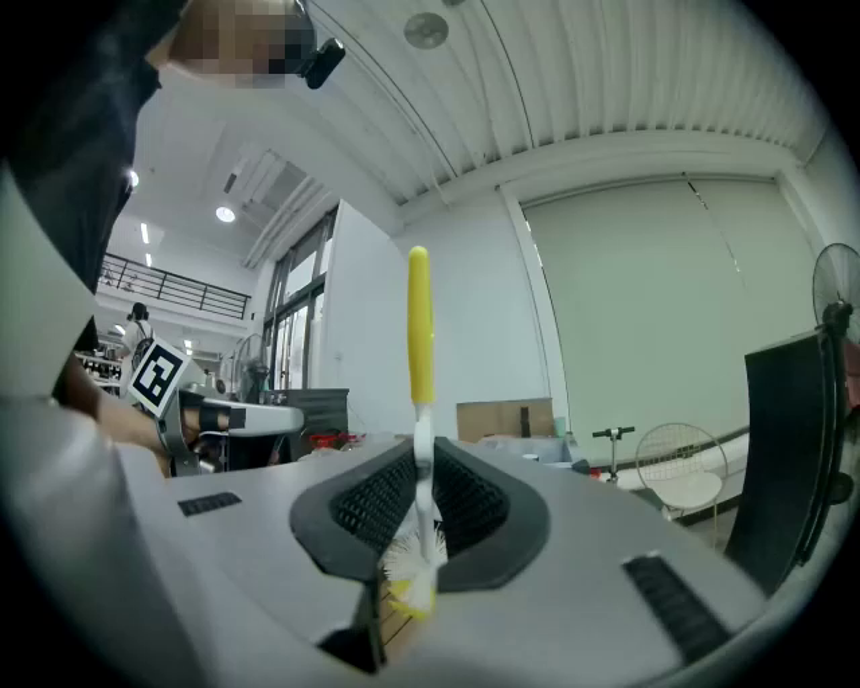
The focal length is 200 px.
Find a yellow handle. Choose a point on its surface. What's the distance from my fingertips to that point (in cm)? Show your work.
Where the fingertips would meet: at (417, 436), depth ≈ 10.7 cm
Yellow handle: at (419, 319), depth ≈ 10.9 cm
Ahead = object depth - fingertip depth = 10.9 - 10.7 = 0.2 cm
Right of the fingertips ≈ 0.2 cm
Down from the fingertips ≈ -6.5 cm
Distance = √(ahead² + right² + down²) = √(0.2² + 0.2² + (-6.5)²) = 6.5 cm
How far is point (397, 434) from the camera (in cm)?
153.8
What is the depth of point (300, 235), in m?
4.202
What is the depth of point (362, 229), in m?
2.374
